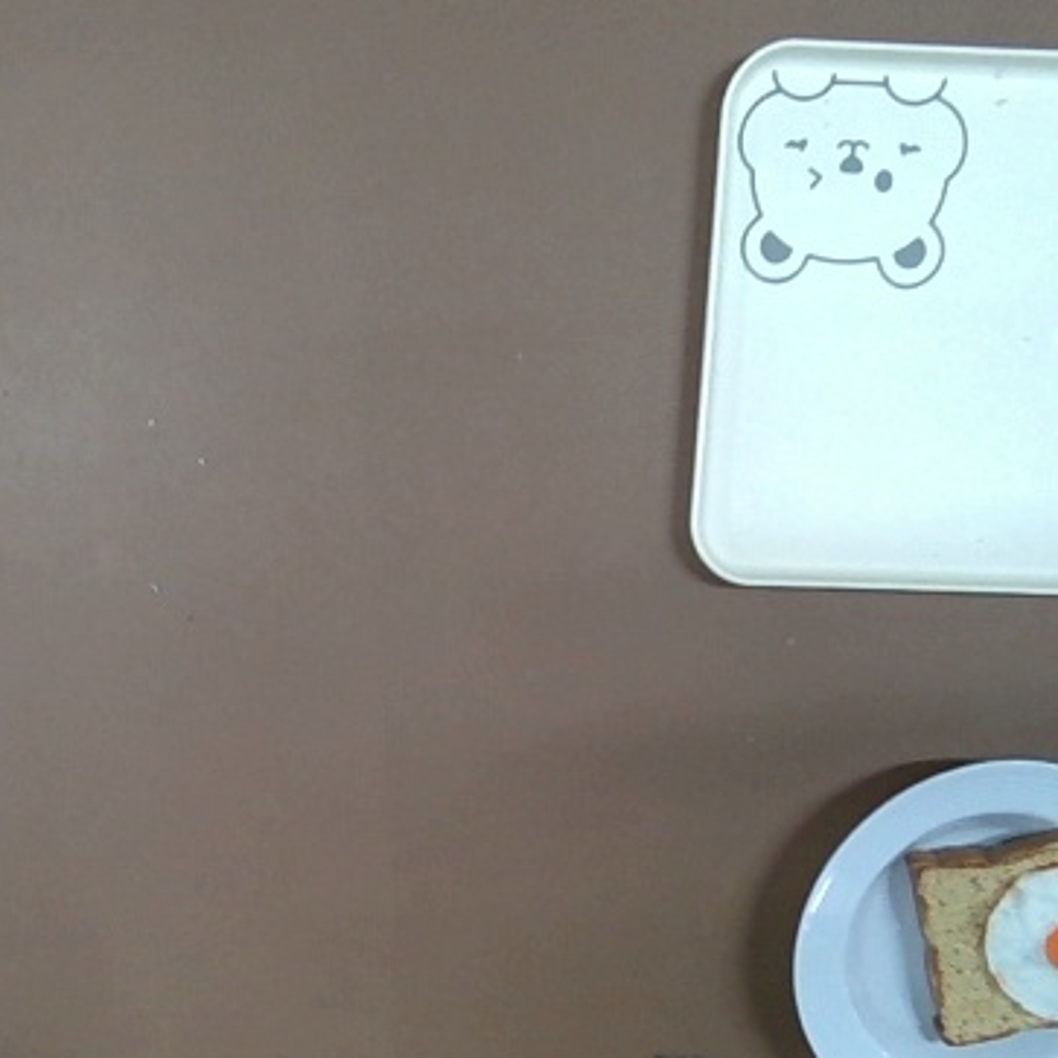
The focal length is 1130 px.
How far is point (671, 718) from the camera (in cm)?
61.9
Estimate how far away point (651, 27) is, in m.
0.555
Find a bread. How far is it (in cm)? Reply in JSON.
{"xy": [960, 884], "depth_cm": 59.0}
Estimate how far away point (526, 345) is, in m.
0.582
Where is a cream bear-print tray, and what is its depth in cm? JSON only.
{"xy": [1012, 298], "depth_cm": 57.9}
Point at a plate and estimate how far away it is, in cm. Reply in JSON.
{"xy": [864, 998], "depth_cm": 63.0}
